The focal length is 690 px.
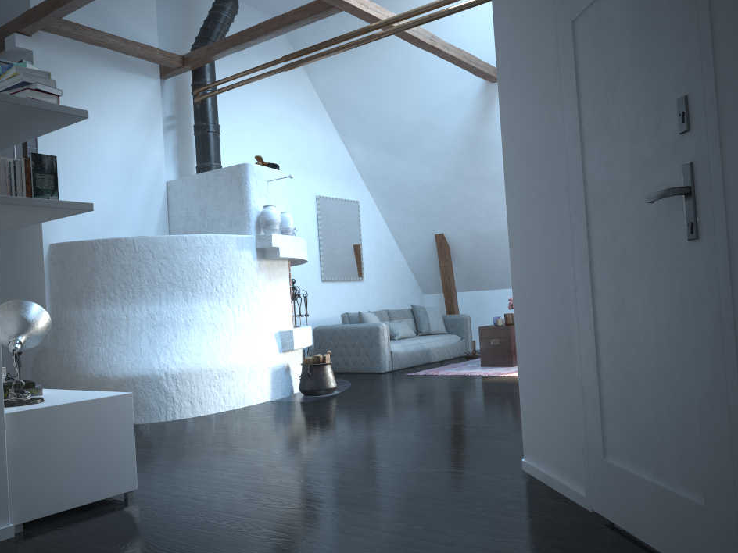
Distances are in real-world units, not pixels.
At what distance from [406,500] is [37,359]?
4.59 meters

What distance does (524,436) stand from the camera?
3376mm

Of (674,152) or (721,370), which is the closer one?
(721,370)

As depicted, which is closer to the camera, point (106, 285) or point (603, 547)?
point (603, 547)

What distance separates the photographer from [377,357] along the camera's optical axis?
8465mm

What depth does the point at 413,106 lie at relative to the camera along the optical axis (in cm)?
936

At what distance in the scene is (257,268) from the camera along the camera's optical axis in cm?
669

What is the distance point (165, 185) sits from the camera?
737 centimetres

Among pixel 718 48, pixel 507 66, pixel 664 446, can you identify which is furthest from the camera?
pixel 507 66

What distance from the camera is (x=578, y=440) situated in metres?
2.79

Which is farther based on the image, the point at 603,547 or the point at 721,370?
the point at 603,547

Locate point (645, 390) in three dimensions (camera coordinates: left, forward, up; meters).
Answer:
(-0.90, 2.26, -0.37)

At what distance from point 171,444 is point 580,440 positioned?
9.59ft

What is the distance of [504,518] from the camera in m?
2.69

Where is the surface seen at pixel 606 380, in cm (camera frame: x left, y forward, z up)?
(-86, 253, -38)

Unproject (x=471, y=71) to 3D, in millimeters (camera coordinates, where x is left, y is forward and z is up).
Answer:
(-1189, 8143, 2393)

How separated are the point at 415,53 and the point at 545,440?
6711mm

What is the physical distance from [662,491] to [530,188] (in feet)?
4.76

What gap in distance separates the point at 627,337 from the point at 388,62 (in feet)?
24.2

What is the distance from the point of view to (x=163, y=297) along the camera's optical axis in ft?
20.1

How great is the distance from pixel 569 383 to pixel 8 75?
286 centimetres

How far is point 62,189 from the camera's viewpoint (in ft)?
21.0

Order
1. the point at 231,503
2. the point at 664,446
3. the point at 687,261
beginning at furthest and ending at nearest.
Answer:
the point at 231,503 → the point at 664,446 → the point at 687,261
